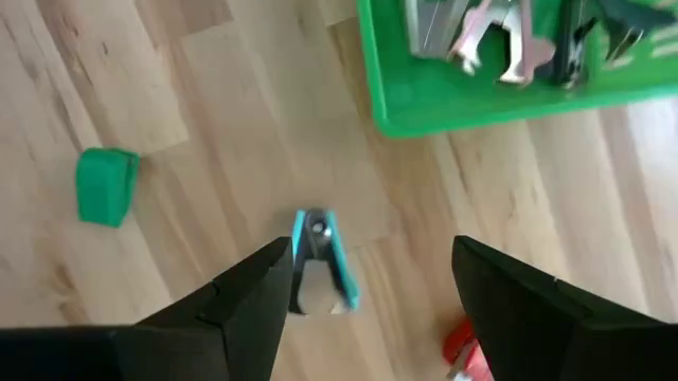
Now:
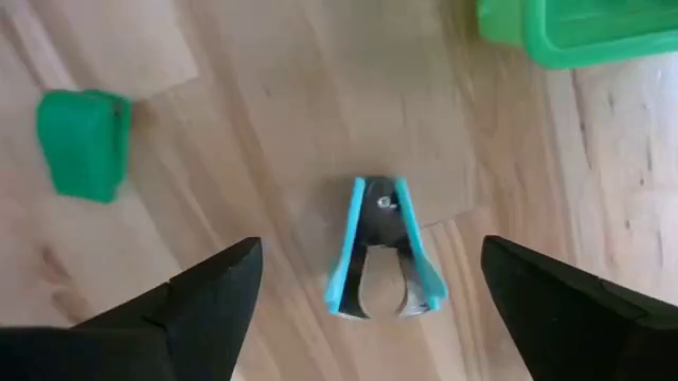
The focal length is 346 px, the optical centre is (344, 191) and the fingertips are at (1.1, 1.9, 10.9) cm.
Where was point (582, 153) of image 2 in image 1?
[463, 194]
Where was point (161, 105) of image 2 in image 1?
[161, 159]
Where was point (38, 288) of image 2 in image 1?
[48, 299]
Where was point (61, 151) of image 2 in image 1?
[90, 188]
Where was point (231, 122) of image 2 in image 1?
[210, 171]
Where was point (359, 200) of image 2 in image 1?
[300, 225]
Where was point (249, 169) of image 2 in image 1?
[221, 205]
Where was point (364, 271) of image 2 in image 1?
[303, 279]
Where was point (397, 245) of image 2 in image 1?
[328, 260]
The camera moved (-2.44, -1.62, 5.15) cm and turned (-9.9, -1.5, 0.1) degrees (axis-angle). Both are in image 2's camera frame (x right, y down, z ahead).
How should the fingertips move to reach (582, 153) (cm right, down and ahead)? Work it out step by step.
Same point in image 1: (463, 194)
Lens distortion: small
Corrected for the turn = (463, 194) rotated by (9.9, 1.5, -0.1) degrees = (475, 133)
Shift in x = 475 - 582 = -107 px
Pixels from centre = 475 - 344 = 131 px
Depth = (focal length * move right - pixels from centre * move ahead) / shift = (346 * (-2.44) - 131 * 5.15) / (-107) = (-844.24 - 674.65) / (-107) = -1518.89 / (-107) = 14.2 cm
Right of the camera = (x - centre x) * depth / focal length = (582 - 344) * 14.2 / 346 = 9.8 cm
Down from the camera = (y - centre y) * depth / focal length = (153 - 191) * 14.2 / 346 = -1.6 cm
From the fingertips = (right, down, depth) - fingertips = (9.8, -1.6, 14.2) - (1.1, 1.9, 10.9) = (8.7, -3.5, 3.3) cm
Between the fingers? no
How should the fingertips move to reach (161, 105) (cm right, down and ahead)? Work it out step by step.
Same point in image 1: (161, 159)
Lens distortion: small
Corrected for the turn = (161, 159) rotated by (9.9, 1.5, -0.1) degrees = (167, 98)
Shift in y = 98 - 105 = -7 px, too small to triangulate
Depth: about 13.0 cm
Right of the camera = (x - centre x) * depth / focal length = (161 - 344) * 13.0 / 346 = -6.9 cm
Down from the camera = (y - centre y) * depth / focal length = (105 - 191) * 13.0 / 346 = -3.2 cm
From the fingertips = (right, down, depth) - fingertips = (-6.9, -3.2, 13.0) - (1.1, 1.9, 10.9) = (-8.0, -5.1, 2.1) cm
Between the fingers? no
